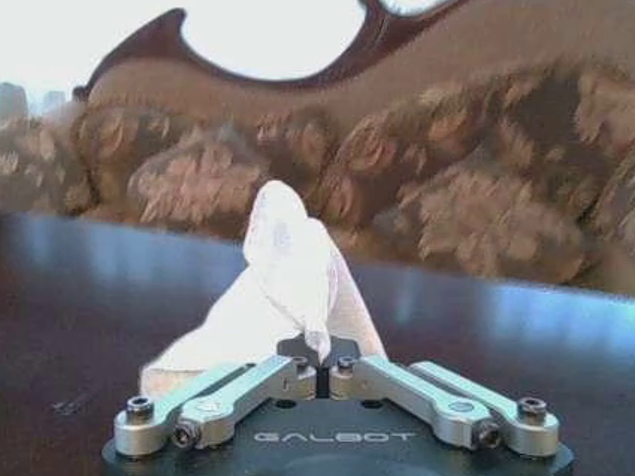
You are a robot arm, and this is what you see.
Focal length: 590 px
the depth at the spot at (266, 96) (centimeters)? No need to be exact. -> 164 centimeters
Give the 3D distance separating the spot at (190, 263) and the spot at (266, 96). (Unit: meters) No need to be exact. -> 1.23 meters
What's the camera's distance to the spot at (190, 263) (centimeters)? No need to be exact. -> 49 centimeters
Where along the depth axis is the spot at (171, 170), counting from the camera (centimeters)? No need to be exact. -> 141 centimeters
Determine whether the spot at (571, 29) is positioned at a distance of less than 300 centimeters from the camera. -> Yes
